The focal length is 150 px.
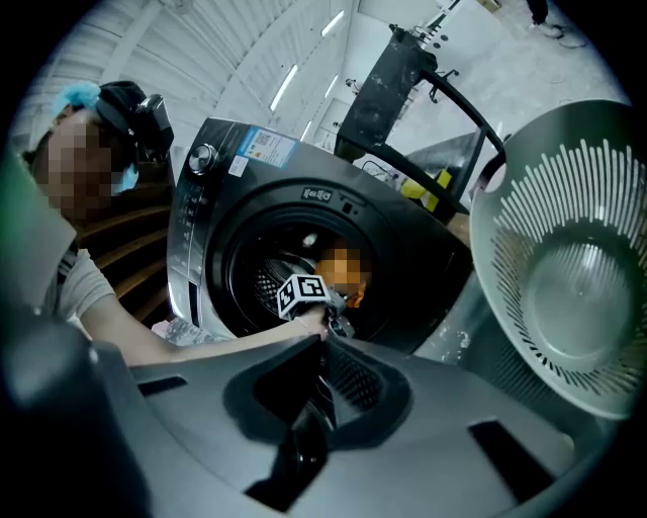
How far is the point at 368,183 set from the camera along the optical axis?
0.280m

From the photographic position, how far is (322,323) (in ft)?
0.917

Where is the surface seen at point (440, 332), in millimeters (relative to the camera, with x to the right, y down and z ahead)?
(361, 229, 390)

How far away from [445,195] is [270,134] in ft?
2.054

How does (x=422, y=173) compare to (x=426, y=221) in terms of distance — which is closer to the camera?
(x=426, y=221)

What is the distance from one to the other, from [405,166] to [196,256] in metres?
0.673

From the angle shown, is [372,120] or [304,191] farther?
[372,120]

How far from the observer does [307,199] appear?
0.939 ft

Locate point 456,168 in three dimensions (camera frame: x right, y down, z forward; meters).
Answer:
(0.576, -0.406, 0.490)

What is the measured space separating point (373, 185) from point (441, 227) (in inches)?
8.20

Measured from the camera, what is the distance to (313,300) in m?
0.271

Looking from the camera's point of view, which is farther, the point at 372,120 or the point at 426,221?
the point at 372,120

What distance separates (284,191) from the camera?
10.82 inches

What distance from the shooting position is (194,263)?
299 mm

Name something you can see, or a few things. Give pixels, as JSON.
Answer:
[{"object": "basket", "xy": [566, 293]}]

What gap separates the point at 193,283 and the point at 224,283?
0.094 metres

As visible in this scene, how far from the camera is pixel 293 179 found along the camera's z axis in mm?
263

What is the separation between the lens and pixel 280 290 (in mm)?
307
